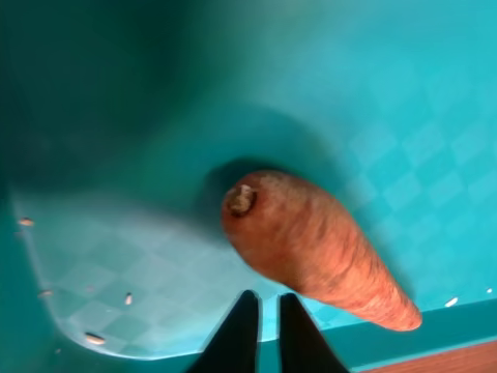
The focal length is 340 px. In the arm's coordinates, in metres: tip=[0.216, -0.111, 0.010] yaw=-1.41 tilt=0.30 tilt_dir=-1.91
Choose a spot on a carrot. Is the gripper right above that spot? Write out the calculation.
Carrot: at (295, 236)
Going straight down, the gripper lands at: (250, 254)
Error right in the image ≈ 0.006 m
Error up in the image ≈ 0.027 m
Image right, in the arm's axes = (cos(yaw), sin(yaw)) = (cos(-1.41), sin(-1.41)) = (0.160, -0.987)
Image up, in the arm's axes = (-sin(yaw), cos(yaw)) = (0.987, 0.160)
Move = error right × image right + error up × image up = 0.006 × (0.160, -0.987) + 0.027 × (0.987, 0.160) = (0.028, -0.002) m
Goal = tip + move = (0.216, -0.111) + (0.028, -0.002) = (0.244, -0.113) m
Distance to move = √(0.028² + (-0.002)²) = 0.028 m
Lined up (within 0.02 m)? 0.028 ≥ 0.02, so no
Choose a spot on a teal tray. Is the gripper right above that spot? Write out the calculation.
Teal tray: at (118, 102)
Going straight down, the gripper lands at: (250, 254)
Error right in the image ≈ -0.029 m
Error up in the image ≈ 0.055 m
Image right, in the arm's axes = (cos(yaw), sin(yaw)) = (cos(-1.41), sin(-1.41)) = (0.160, -0.987)
Image up, in the arm's axes = (-sin(yaw), cos(yaw)) = (0.987, 0.160)
Move = error right × image right + error up × image up = -0.029 × (0.160, -0.987) + 0.055 × (0.987, 0.160) = (0.050, 0.037) m
Goal = tip + move = (0.216, -0.111) + (0.050, 0.037) = (0.266, -0.074) m
Distance to move = √(0.050² + 0.037²) = 0.062 m
Lined up (within 0.02 m)? 0.062 ≥ 0.02, so no
